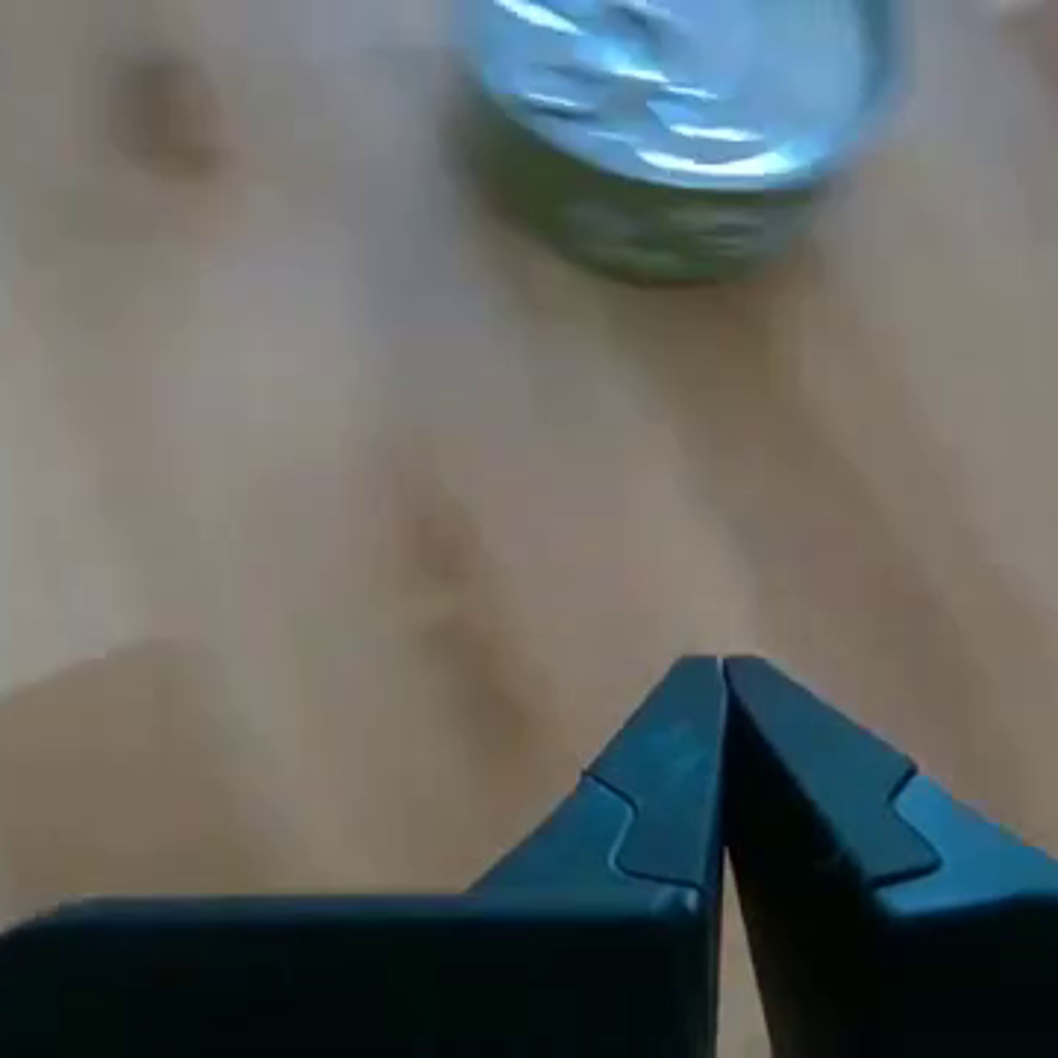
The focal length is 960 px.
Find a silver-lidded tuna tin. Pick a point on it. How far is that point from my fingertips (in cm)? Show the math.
Where the fingertips would meet: pixel (737, 696), depth ≈ 10.9 cm
Silver-lidded tuna tin: pixel (671, 116), depth ≈ 18.2 cm
Ahead = object depth - fingertip depth = 18.2 - 10.9 = 7.3 cm
Right of the fingertips ≈ -0.5 cm
Down from the fingertips ≈ -9.8 cm
Straight-line distance = sqrt(ahead^2 + right^2 + down^2) = sqrt(7.3^2 + (-0.5)^2 + (-9.8)^2) = 12.2 cm
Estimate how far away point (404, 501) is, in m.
0.174
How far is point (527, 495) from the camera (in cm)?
17.8
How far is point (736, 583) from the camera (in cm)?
18.1
